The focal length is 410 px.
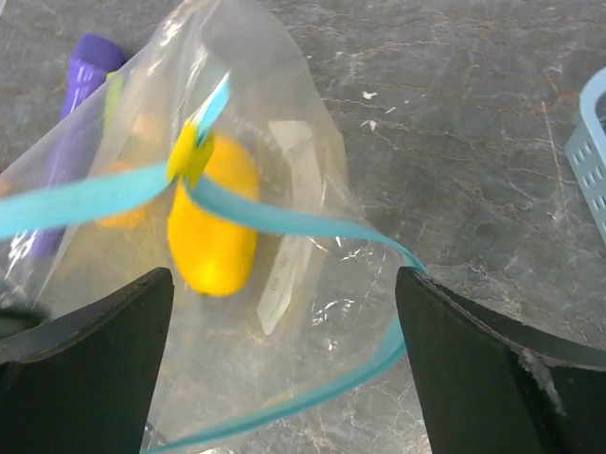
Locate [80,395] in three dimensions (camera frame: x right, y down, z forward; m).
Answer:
(-0.045, 0.034, 0.080)

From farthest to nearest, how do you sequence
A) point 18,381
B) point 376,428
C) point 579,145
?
point 376,428 → point 579,145 → point 18,381

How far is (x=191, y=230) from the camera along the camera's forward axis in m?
0.267

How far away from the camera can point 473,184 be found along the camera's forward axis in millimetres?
294

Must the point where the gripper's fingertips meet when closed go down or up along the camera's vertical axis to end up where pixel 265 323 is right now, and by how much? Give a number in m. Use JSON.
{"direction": "down", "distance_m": 0.064}

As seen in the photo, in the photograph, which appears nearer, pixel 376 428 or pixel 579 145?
pixel 579 145

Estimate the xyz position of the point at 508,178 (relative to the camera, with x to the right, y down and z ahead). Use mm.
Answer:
(142, -34, 287)

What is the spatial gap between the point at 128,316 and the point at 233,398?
27.1cm

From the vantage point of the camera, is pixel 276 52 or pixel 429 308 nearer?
pixel 429 308

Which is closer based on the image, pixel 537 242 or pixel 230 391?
pixel 537 242

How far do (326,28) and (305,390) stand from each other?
29.8cm

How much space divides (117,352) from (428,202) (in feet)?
0.828

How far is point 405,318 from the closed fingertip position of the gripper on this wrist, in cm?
4.5

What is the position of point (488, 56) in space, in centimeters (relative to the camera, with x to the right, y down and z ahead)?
(13.3, -12.3, 29.9)

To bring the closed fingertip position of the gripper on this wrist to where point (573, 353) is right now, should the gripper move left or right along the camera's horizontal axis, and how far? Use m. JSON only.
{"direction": "right", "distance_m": 0.054}

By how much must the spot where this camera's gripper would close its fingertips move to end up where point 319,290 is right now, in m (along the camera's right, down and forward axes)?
(0.020, 0.034, 0.178)

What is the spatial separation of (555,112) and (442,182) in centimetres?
8.5

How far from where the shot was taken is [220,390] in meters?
0.351

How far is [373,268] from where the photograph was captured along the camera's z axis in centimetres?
31.4

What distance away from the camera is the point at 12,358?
6.5cm

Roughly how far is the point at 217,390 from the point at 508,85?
0.332 metres

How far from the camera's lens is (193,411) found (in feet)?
1.175

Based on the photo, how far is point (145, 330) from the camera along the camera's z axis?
4.59 inches

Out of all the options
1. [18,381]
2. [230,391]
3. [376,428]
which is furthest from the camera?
[230,391]

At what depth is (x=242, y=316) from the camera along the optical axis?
0.349 metres

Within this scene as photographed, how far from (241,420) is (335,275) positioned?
0.148 metres

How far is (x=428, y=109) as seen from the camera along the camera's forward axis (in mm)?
310
